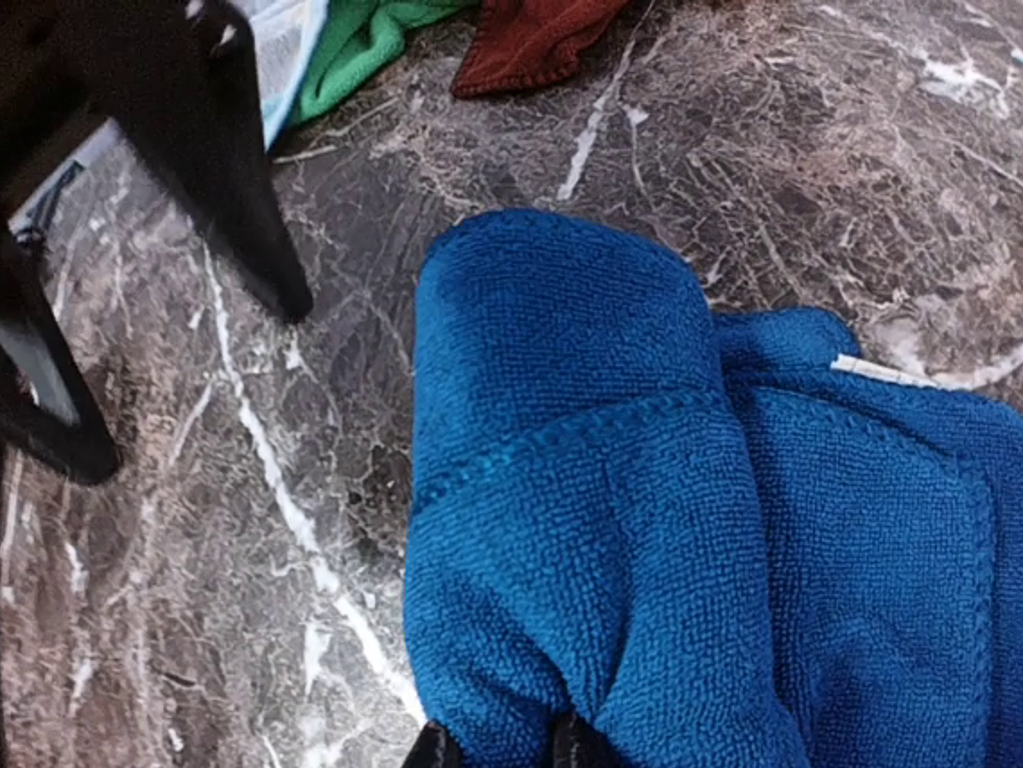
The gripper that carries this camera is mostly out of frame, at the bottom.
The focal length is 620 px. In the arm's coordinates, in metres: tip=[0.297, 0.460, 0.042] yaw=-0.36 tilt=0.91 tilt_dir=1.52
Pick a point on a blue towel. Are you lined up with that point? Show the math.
Blue towel: pixel (738, 619)
Going straight down, the gripper lands at: (505, 744)
Offset right in the image ≈ 0.038 m
Offset up in the image ≈ 0.018 m
Image right, in the arm's axes = (cos(yaw), sin(yaw)) = (cos(-0.36), sin(-0.36)) = (0.936, -0.352)
Image up, in the arm's axes = (-sin(yaw), cos(yaw)) = (0.352, 0.936)
Move = offset right × image right + offset up × image up = 0.038 × (0.936, -0.352) + 0.018 × (0.352, 0.936) = (0.042, 0.003) m
New position = tip + move = (0.297, 0.460) + (0.042, 0.003) = (0.339, 0.463) m
Distance to move = √(0.042² + 0.003²) = 0.042 m
Lined up (within 0.02 m)? 0.042 ≥ 0.02, so no
